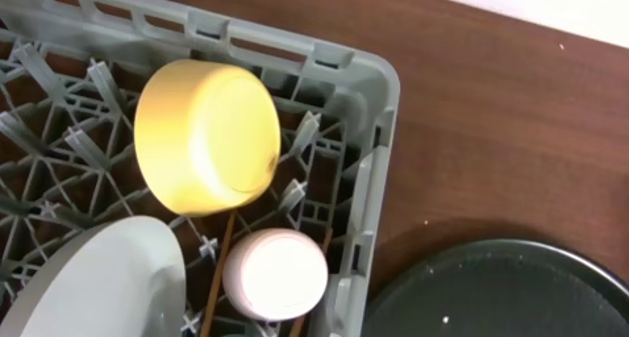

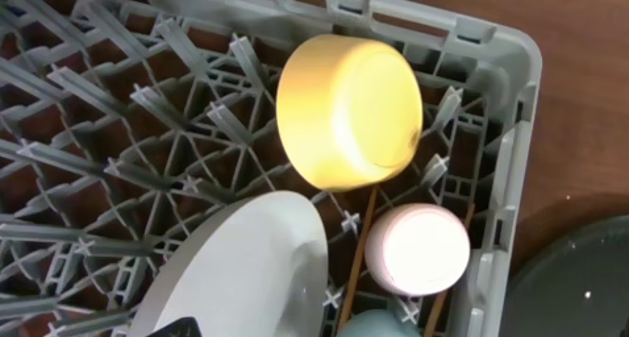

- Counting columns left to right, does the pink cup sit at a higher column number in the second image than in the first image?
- yes
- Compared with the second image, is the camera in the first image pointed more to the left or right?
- right
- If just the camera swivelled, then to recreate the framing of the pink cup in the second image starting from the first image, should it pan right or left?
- left
